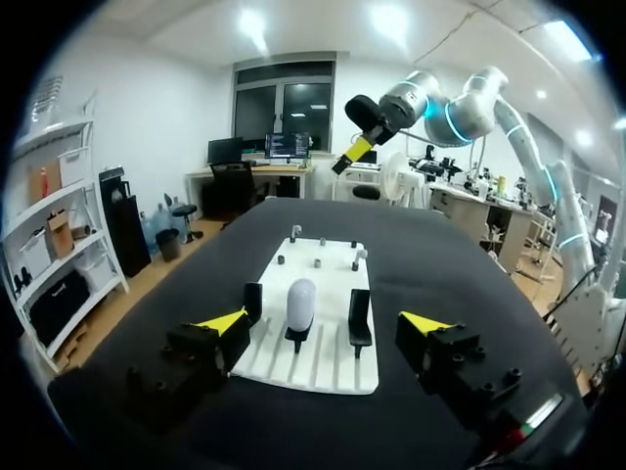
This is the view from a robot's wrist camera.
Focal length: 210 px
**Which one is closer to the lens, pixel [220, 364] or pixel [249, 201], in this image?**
pixel [220, 364]

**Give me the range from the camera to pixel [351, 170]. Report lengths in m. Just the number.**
2.15

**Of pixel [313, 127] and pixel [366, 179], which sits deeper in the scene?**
pixel [313, 127]

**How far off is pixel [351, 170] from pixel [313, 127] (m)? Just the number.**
1.11

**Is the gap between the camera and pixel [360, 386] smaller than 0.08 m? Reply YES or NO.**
NO

